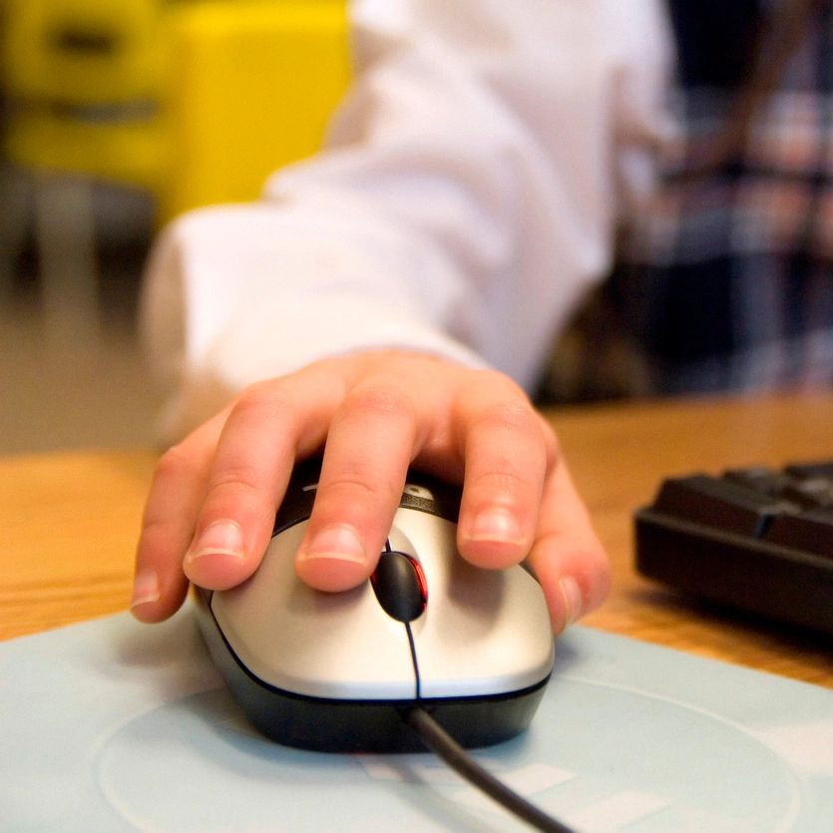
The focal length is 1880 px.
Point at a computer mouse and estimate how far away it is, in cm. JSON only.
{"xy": [381, 636], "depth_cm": 31.8}
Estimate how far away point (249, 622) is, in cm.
32.6
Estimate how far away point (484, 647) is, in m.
0.32
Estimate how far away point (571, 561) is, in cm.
37.5
